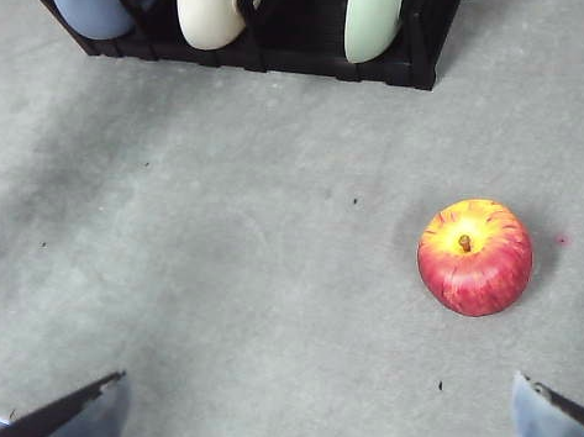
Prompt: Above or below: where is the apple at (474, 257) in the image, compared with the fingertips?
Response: Above

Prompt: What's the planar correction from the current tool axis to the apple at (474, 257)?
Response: Right: 8.5 centimeters, then down: 3.7 centimeters

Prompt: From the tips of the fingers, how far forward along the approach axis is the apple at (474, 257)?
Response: About 20.3 centimeters

